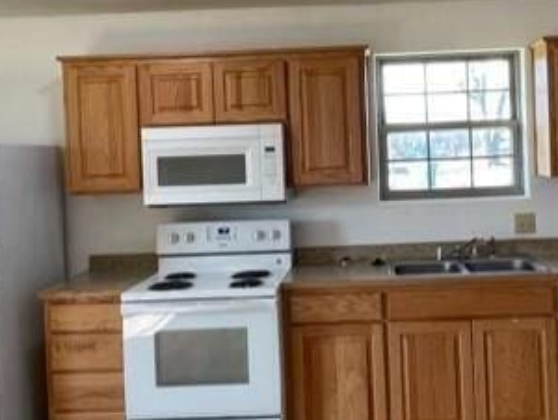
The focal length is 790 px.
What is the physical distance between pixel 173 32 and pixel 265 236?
4.06 feet

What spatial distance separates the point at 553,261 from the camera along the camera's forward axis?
4008 millimetres

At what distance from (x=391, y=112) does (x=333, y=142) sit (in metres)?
0.55

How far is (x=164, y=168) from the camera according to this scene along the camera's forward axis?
404 centimetres

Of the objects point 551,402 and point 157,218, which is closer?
point 551,402

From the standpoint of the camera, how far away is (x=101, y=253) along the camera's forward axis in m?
4.53

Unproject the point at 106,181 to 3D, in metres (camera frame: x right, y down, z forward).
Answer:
(-0.87, -0.15, 4.18)

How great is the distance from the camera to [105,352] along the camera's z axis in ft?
12.8

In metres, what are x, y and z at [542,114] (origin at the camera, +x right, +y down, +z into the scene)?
(1.38, -0.50, 4.01)

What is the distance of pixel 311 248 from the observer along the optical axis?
14.3 ft

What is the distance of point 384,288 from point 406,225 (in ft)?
2.23

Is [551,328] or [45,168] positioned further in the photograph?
[45,168]

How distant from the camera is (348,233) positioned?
4344 mm

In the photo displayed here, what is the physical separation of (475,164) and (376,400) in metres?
1.43

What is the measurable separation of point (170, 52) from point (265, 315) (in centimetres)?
145

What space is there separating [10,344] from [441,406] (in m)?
2.02

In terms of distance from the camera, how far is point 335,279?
381 cm

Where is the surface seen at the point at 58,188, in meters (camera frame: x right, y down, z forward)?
(-1.17, -0.13, 4.46)

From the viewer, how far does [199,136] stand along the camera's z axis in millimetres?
3992

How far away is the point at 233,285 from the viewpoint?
3.83 metres

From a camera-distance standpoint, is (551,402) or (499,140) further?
(499,140)
